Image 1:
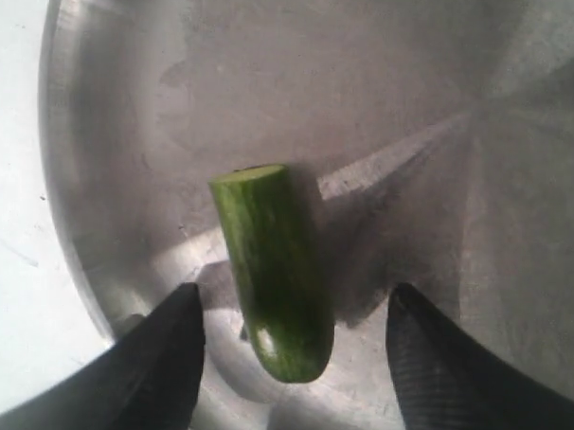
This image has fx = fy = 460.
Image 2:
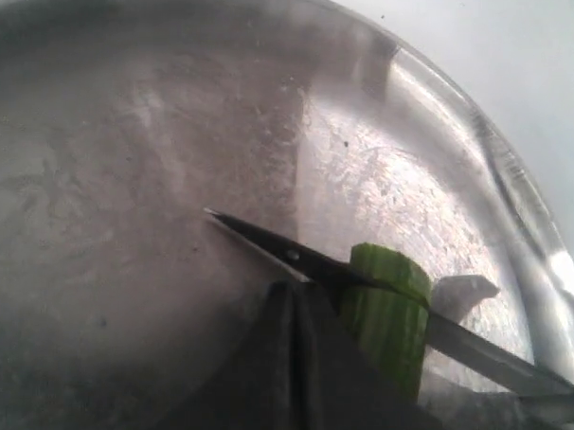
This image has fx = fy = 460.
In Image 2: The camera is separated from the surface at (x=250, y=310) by 122 mm.
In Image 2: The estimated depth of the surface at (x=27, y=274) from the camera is 97 mm.
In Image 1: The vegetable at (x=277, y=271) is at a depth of 123 mm.
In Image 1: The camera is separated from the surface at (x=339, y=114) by 145 mm.
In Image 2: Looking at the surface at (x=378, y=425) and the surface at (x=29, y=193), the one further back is the surface at (x=29, y=193).
